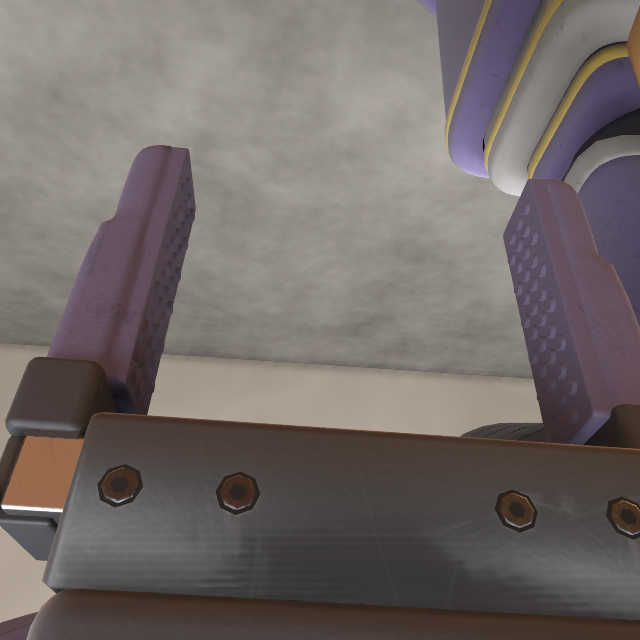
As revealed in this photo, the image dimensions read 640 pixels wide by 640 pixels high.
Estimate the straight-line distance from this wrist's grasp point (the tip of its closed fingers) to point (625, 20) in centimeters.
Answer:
37.9

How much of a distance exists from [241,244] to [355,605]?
1.566 m

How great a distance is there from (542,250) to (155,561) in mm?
87

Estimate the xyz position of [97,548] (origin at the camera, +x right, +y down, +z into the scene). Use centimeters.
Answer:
(-2.3, 2.4, 6.1)

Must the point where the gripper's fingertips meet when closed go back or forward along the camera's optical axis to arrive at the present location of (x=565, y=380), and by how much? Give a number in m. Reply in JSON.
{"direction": "back", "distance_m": 0.029}

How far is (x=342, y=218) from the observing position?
1483 millimetres

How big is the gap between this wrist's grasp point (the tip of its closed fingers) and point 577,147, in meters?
0.389

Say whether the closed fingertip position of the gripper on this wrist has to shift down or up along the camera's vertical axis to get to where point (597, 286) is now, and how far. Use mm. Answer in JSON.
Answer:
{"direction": "down", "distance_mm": 21}

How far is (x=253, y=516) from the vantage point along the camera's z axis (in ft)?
0.212

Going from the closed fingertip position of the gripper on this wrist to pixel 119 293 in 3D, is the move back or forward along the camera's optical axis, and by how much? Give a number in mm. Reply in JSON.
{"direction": "back", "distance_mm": 33}

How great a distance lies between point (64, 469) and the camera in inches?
2.94

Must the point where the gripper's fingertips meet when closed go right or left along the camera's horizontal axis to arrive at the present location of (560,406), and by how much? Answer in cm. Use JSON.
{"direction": "right", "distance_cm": 3.2}

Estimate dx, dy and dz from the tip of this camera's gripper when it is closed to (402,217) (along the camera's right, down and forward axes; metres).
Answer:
(0.196, -0.226, 1.343)

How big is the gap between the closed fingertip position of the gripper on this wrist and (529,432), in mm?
124

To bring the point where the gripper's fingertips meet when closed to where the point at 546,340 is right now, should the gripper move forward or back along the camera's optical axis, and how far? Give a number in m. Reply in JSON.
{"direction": "back", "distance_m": 0.020}

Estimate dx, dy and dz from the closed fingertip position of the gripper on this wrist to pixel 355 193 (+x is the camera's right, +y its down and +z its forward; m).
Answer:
(0.076, -0.271, 1.272)

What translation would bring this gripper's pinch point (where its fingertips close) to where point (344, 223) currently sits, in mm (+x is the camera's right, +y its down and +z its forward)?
(54, -216, 1372)

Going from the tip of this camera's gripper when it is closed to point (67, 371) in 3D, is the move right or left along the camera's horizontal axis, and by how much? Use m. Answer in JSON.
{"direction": "left", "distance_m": 0.042}

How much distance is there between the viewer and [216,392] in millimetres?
2162

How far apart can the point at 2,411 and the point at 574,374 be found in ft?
7.547
